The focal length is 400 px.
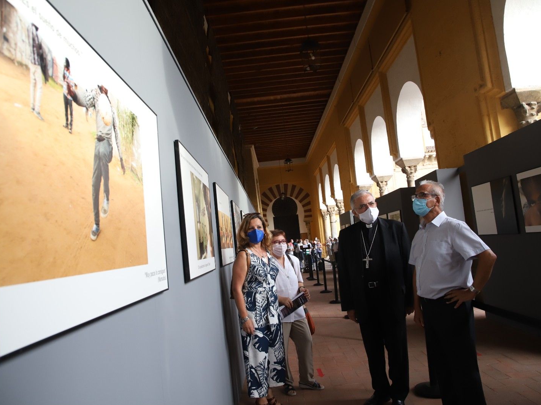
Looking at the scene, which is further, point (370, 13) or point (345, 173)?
point (345, 173)

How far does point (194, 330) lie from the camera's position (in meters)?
2.02

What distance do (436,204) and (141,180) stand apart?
2074 mm

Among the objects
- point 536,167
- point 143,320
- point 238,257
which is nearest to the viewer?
point 143,320

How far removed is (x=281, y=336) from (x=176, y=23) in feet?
8.52

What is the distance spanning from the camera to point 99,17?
1.20 metres

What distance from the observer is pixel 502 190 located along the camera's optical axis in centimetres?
464

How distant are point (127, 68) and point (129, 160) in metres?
0.39

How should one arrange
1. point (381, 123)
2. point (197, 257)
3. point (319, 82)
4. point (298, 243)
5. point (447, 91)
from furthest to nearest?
point (298, 243) → point (319, 82) → point (381, 123) → point (447, 91) → point (197, 257)

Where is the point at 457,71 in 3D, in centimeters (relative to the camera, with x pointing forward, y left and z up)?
(584, -266, 187)

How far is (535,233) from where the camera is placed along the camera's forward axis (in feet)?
13.8

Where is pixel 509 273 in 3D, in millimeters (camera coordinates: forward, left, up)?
(4750, -2751, -815)

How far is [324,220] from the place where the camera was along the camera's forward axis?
21.4m

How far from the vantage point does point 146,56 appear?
1.73 metres

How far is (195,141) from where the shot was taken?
274 centimetres

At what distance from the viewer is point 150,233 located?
1404mm

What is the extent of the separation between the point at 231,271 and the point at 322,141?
14094mm

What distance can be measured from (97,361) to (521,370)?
12.8 feet

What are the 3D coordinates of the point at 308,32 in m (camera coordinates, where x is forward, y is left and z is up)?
(9.19, -0.86, 3.85)

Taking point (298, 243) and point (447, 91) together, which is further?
point (298, 243)

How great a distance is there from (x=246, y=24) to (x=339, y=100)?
5.22 m

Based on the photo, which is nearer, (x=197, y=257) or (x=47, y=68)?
(x=47, y=68)

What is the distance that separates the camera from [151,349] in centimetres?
135
